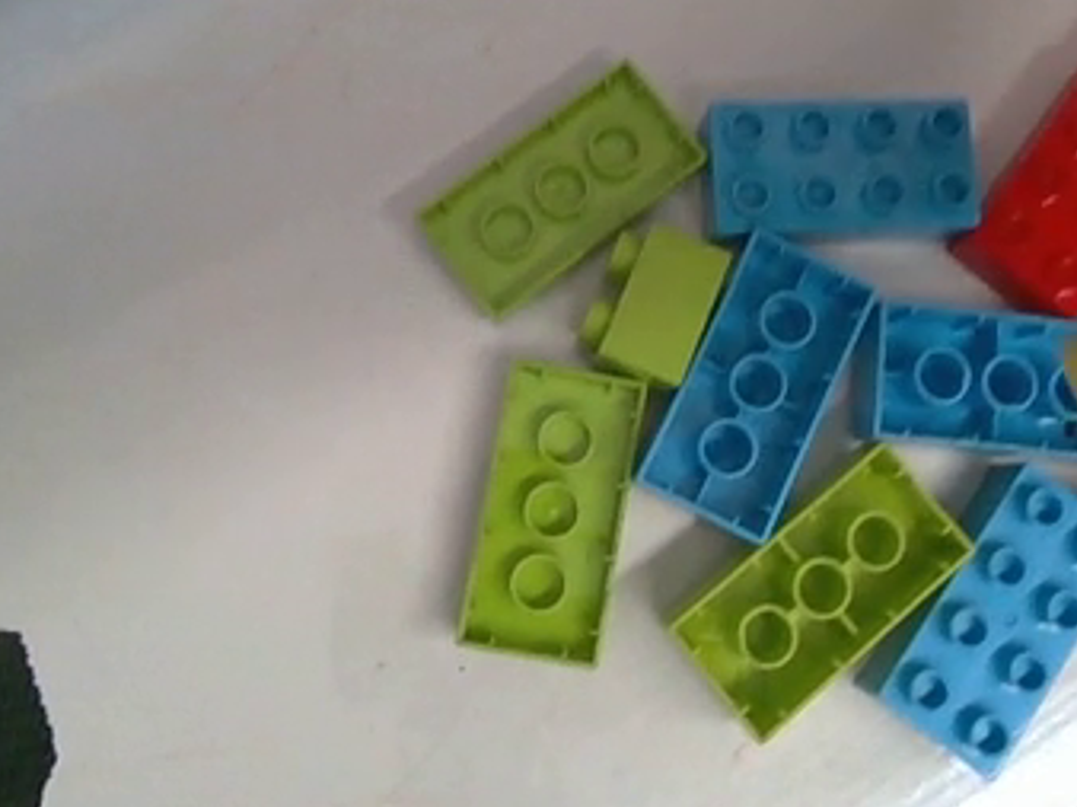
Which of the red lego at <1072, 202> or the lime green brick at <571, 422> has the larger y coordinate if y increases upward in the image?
the red lego

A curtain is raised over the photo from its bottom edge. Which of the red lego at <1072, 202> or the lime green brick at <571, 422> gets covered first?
the lime green brick

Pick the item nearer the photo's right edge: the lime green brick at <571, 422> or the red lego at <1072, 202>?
the red lego

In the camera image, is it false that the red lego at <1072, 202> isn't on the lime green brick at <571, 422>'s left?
no

